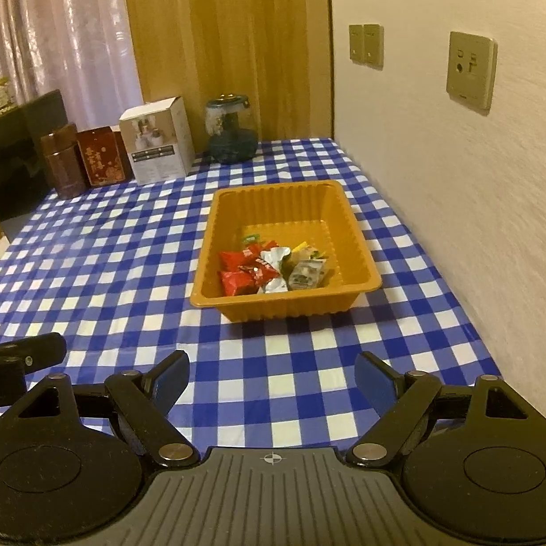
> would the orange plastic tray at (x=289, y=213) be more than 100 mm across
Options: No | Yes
Yes
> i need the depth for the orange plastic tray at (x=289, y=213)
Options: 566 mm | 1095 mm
566 mm
